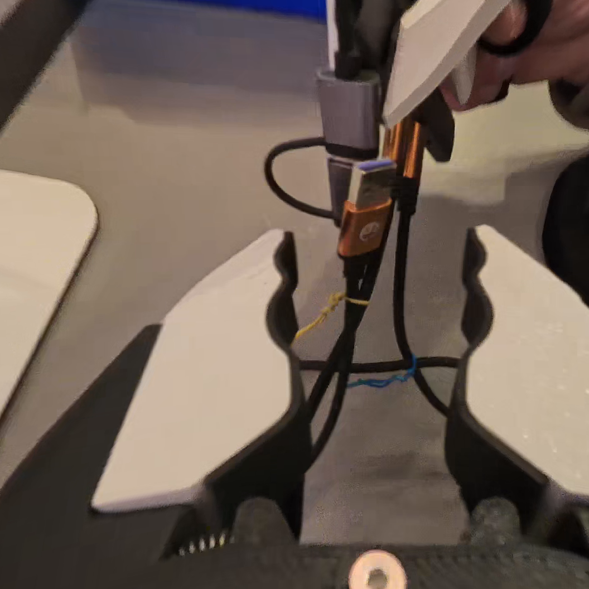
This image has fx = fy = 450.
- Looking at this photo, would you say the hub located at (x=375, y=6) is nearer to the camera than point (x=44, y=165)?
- yes
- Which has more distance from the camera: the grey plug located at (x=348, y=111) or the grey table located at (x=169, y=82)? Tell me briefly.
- Looks like the grey table.
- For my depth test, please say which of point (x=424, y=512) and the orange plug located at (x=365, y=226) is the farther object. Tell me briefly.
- The farther one is point (x=424, y=512).
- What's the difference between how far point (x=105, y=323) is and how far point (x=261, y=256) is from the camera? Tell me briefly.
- 0.150 m farther.
